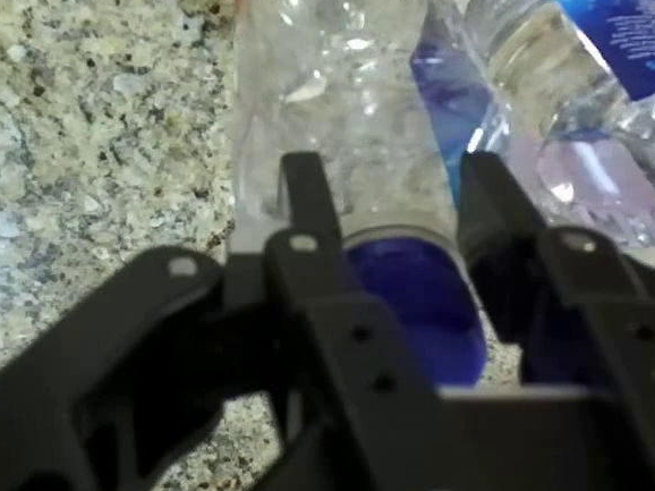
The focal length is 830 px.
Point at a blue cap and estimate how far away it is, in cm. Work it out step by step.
Location: (406, 268)
Endpoints: (383, 238), (482, 372)
Span in pixels = sqrt((482 - 383)^2 + (372 - 238)^2) = 167 px
Real span ≈ 2.8 cm
Depth = focal length * real span / span in pixels = 830 * 2.8 / 167 = 13.9 cm
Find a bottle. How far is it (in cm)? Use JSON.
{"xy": [360, 83], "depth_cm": 18.0}
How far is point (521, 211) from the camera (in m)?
0.143
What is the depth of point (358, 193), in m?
0.159
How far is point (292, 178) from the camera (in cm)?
15.5
